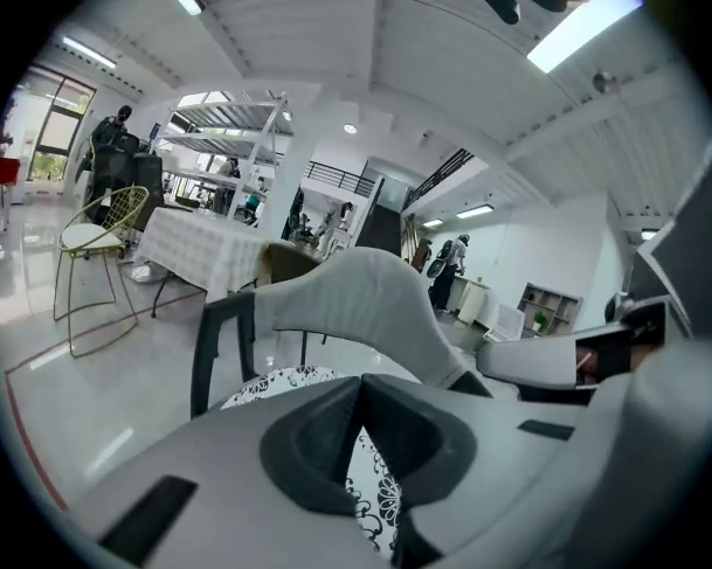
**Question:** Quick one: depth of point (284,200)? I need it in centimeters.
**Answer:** Looking through the camera, point (284,200) is about 175.9 centimeters away.

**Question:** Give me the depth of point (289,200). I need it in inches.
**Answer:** Point (289,200) lies at roughly 70.2 inches from the camera.

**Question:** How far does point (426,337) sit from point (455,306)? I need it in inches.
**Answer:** The vector from point (455,306) to point (426,337) has a length of 132.3 inches.

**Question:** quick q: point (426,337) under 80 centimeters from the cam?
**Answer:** Yes.

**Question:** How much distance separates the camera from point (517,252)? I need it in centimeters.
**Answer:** The depth of point (517,252) is 231.9 centimeters.

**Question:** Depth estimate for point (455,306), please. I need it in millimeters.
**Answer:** The estimated depth of point (455,306) from the camera is 3220 millimeters.

